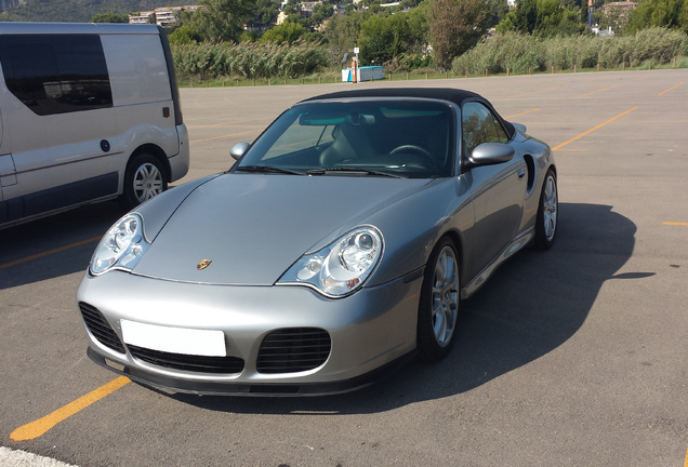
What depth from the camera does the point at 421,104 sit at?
15.0 feet

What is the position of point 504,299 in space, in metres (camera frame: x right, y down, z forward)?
(1.08, 0.45, 4.69)

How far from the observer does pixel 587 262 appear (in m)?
5.50

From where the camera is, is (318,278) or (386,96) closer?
(318,278)

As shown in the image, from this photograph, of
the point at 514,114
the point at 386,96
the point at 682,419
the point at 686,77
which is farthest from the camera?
the point at 686,77

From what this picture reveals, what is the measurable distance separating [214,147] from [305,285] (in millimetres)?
11326

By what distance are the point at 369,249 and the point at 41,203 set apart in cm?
442

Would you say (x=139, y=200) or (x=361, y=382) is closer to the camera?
(x=361, y=382)

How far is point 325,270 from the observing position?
10.3 feet

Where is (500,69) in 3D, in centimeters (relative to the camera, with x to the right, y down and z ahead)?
(1187, -1245, 5309)

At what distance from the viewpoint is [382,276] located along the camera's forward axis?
3.13 m

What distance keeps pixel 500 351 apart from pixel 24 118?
15.9ft

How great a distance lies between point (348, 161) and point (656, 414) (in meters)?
2.20

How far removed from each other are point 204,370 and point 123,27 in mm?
5653

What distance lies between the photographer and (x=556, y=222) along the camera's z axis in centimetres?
614

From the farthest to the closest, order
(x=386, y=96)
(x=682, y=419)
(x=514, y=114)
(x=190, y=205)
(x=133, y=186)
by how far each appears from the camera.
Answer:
(x=514, y=114) → (x=133, y=186) → (x=386, y=96) → (x=190, y=205) → (x=682, y=419)

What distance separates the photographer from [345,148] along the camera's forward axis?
4383mm

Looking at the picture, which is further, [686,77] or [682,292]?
[686,77]

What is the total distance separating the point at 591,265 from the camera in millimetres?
5414

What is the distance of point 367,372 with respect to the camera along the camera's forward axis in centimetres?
311

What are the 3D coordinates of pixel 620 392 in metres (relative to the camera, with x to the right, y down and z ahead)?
(1.31, 0.76, 3.32)

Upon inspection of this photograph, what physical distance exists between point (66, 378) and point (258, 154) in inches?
72.5

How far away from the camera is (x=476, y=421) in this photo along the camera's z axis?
10.2ft
